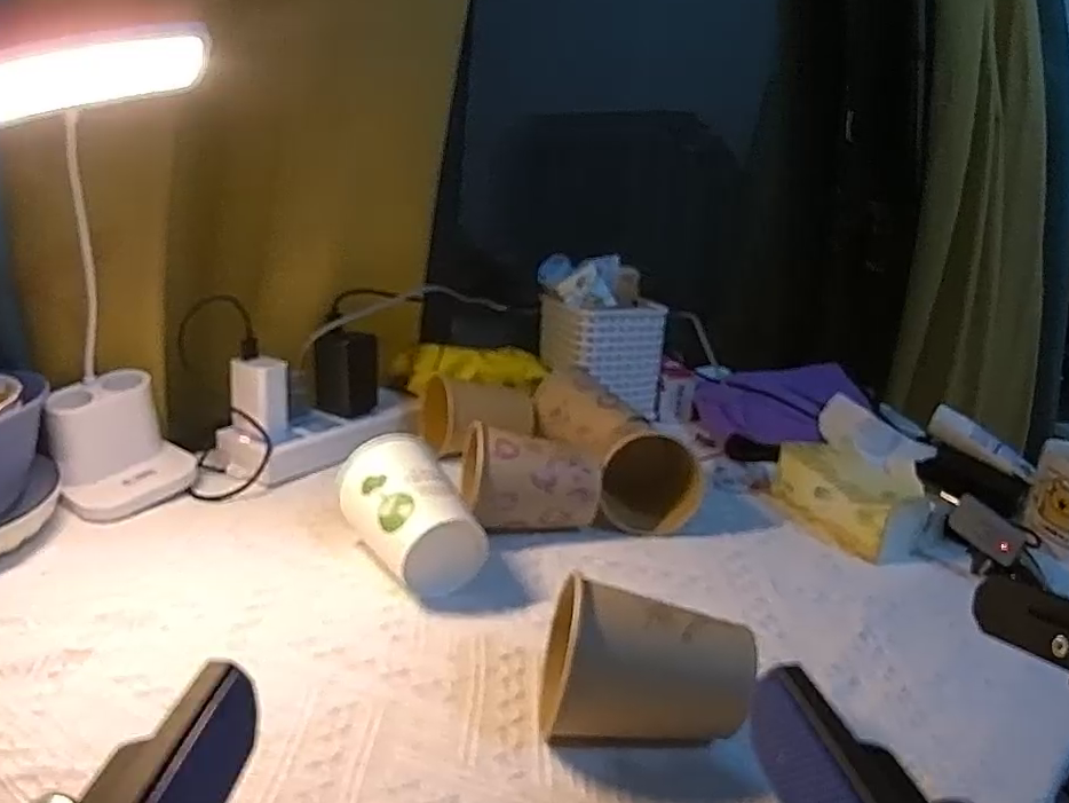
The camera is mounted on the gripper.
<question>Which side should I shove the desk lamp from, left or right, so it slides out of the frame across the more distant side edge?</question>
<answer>left</answer>
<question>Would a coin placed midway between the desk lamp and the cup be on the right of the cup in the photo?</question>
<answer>no</answer>
